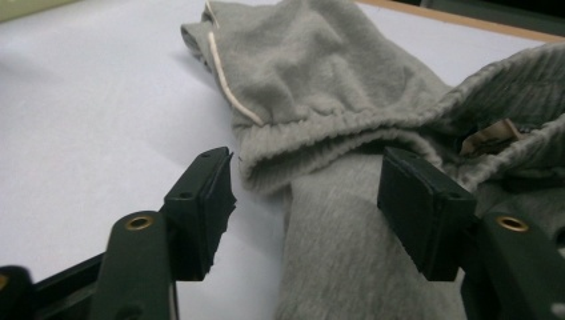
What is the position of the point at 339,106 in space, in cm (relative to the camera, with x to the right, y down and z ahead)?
(3.4, -3.1, 17.0)

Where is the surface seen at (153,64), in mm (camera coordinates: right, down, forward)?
(-115, -85, 258)

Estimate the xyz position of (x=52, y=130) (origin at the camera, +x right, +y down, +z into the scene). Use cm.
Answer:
(-15.6, -2.0, 19.6)

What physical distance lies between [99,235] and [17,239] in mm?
38

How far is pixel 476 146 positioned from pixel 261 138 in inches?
4.60

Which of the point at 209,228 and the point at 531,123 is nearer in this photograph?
the point at 209,228

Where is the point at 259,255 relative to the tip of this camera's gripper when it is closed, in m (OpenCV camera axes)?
(-0.020, 0.040, 0.028)

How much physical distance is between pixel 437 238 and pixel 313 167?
0.234ft

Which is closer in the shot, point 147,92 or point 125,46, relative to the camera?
point 147,92

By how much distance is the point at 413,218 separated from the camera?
8.1cm

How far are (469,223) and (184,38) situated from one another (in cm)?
26.3

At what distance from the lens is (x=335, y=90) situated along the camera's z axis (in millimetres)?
179

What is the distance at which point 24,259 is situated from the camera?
0.134 m

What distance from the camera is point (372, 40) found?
19.3 cm

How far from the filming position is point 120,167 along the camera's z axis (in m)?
0.175

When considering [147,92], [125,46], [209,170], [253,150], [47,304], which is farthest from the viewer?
[125,46]

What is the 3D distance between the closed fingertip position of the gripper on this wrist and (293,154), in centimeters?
3.1

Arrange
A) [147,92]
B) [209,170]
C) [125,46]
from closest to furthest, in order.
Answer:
[209,170], [147,92], [125,46]

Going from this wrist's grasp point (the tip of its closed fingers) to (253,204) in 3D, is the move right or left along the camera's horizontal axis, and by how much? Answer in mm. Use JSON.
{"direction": "left", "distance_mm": 24}

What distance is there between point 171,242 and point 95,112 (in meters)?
0.187

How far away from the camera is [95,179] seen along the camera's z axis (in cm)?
16.8

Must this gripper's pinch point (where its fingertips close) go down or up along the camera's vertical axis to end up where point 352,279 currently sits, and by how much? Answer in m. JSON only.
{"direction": "down", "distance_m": 0.031}

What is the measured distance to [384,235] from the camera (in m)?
0.095

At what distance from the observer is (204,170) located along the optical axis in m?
0.083

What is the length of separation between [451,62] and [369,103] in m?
0.167

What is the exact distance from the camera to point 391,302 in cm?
8.8

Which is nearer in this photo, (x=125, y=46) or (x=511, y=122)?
(x=511, y=122)
